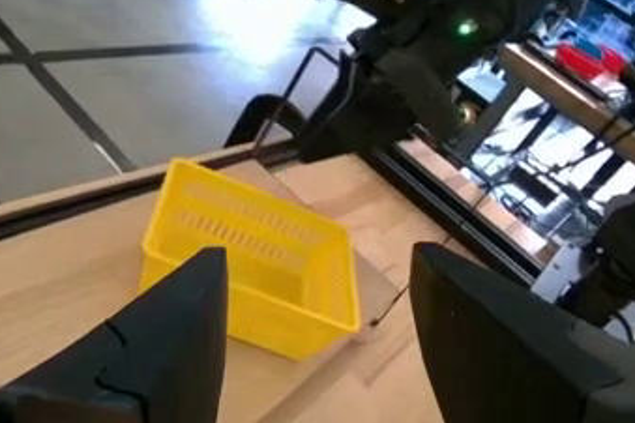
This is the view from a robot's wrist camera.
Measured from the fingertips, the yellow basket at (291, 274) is 0.401 m away.
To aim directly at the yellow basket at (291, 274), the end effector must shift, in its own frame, down.
